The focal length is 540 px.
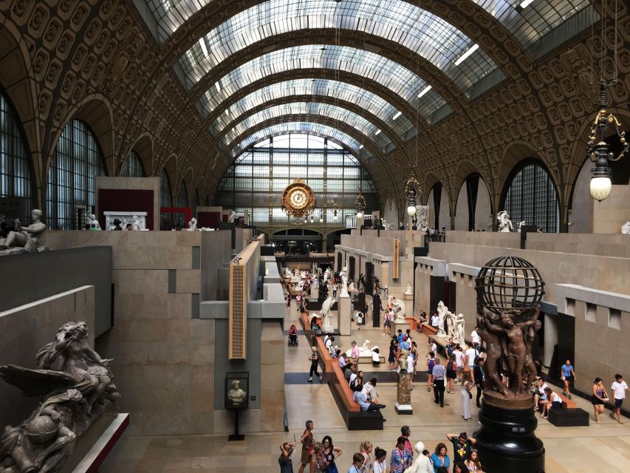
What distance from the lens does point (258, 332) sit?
1129 cm

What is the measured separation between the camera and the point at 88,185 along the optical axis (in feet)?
80.9

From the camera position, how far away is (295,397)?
14.3m

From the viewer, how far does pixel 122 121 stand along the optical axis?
26422mm

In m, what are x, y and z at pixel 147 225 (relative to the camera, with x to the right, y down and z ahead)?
(-5.67, -0.36, 18.12)

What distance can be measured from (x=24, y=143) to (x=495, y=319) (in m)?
16.1

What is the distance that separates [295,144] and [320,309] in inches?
1722

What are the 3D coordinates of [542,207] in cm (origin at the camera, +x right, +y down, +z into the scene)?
(1422, -182, 3347)

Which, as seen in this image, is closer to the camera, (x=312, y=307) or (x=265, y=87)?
(x=312, y=307)

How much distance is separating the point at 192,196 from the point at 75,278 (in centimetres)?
4350

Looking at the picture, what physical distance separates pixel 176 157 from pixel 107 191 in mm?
22864

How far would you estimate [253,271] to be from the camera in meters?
19.3

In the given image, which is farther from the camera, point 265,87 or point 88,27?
point 265,87

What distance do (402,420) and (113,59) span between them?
1831 cm

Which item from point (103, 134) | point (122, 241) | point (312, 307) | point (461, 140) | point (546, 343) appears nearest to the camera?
point (122, 241)

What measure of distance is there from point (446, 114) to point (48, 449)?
129ft

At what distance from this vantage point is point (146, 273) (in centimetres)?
1135

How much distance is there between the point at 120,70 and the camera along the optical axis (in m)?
23.1

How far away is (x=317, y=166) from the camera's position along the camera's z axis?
71625mm

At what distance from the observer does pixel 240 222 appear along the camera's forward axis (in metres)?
44.5

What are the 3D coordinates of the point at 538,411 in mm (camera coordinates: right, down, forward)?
(5272, 4115, 12617)

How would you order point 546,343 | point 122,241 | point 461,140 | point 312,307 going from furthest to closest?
1. point 461,140
2. point 312,307
3. point 546,343
4. point 122,241

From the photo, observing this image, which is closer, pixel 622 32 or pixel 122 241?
pixel 122 241
